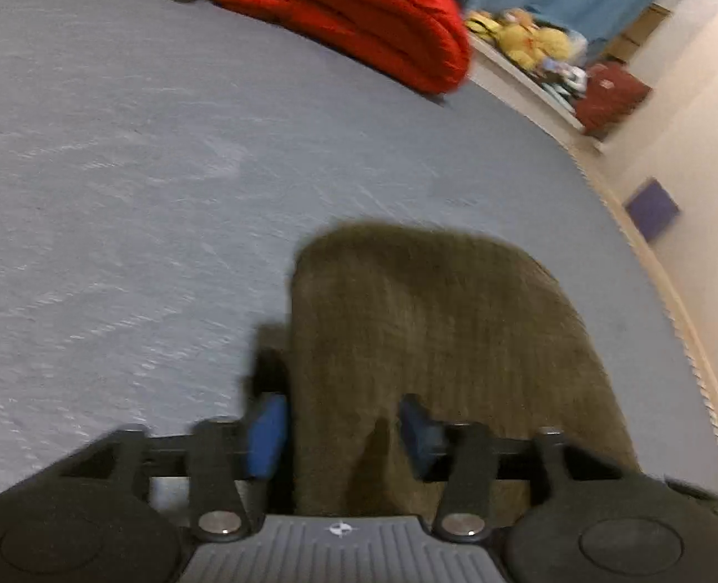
[request] At what distance from the camera does point (497, 212) appear in cm? Roughly is fine.
[reply] 69 cm
[request] Guess how far point (230, 353) is from the lens. Give it in cm. Roughly is fine.
[reply] 27 cm
[request] Given 60 cm, is the grey bed located at (77, 181) nearer the camera than that?
[reply] yes
[request] So how far away from us is the pants located at (443, 331) in this picture in cm? Roughly is fine.
[reply] 17 cm
[request] Which one is farther, camera-wise: point (275, 102) or point (569, 227)?
[reply] point (569, 227)
[request] Give me the depth of point (253, 156). Give it in cm. Roughly is fine.
[reply] 42 cm
[request] I'd like to know the distance between the pants located at (443, 331) and the grey bed located at (77, 181). Give it in cm. Roughly is fine.
[reply] 30 cm
